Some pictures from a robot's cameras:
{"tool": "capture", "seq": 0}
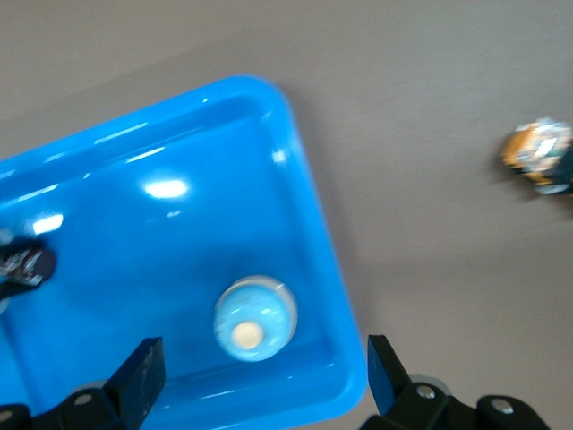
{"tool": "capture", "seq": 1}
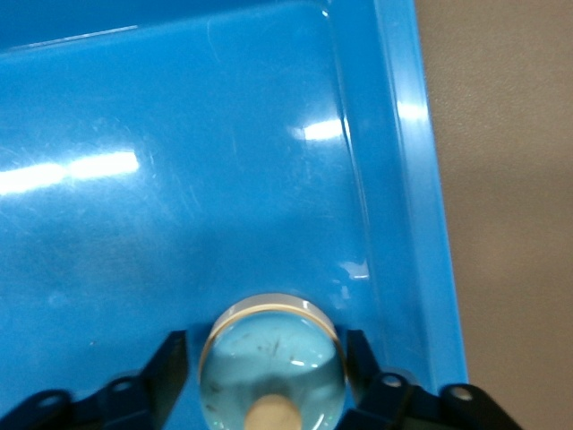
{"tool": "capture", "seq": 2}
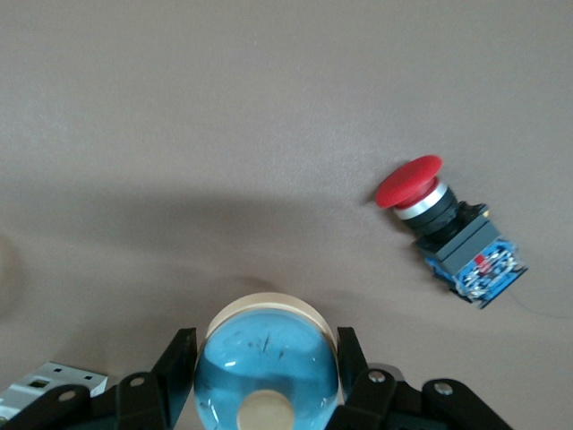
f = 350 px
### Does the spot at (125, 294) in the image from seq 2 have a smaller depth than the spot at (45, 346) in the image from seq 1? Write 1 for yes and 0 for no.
0

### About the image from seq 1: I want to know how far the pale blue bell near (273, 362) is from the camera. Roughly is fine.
128 millimetres

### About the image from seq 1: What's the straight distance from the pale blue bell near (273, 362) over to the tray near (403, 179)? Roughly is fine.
83 millimetres

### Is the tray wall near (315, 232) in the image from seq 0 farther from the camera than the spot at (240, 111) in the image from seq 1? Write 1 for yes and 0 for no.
1

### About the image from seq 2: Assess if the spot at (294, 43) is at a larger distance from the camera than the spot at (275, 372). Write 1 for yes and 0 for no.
1

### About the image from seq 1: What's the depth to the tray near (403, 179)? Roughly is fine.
127 millimetres

